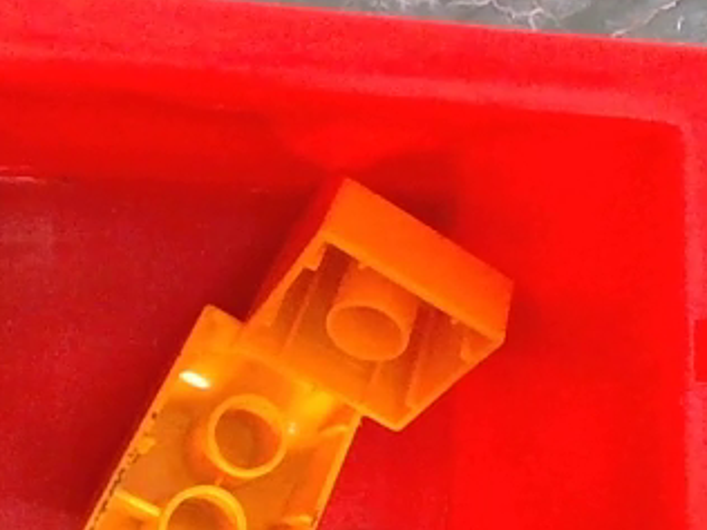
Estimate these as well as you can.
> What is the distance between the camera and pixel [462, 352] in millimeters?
~131 mm
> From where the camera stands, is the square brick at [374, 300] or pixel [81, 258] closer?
the square brick at [374, 300]
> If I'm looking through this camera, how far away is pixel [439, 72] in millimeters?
~91 mm
